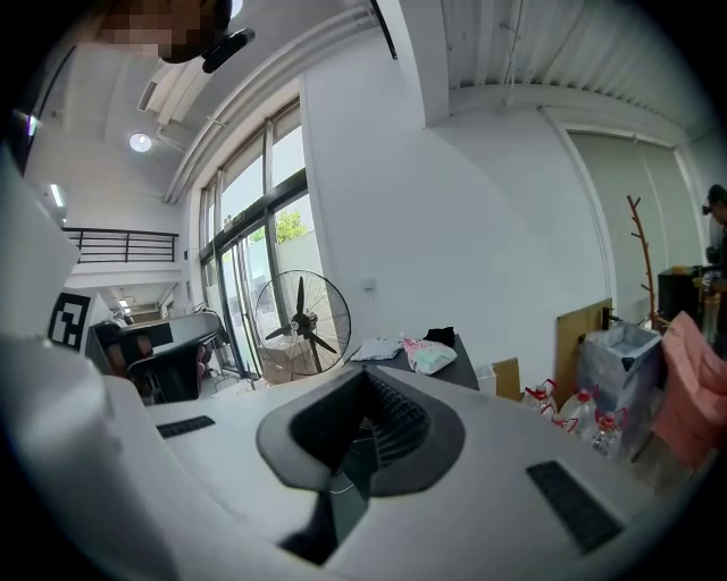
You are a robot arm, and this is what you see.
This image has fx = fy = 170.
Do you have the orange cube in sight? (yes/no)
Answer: No
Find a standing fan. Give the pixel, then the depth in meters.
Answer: 301,323, 1.3 m
